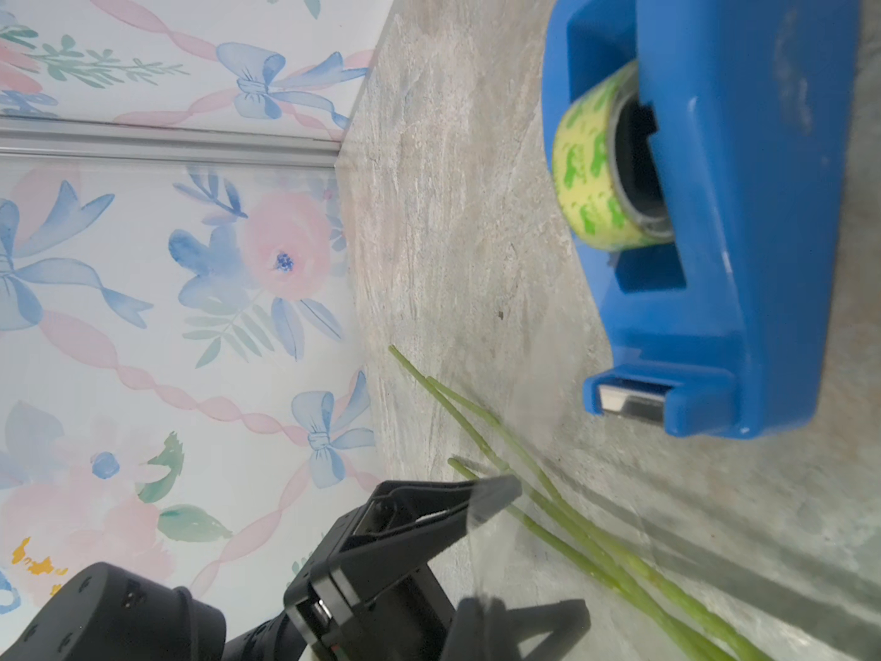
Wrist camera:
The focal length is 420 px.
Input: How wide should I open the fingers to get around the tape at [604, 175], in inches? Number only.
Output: 0.9
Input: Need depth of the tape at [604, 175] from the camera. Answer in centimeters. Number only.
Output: 9.5
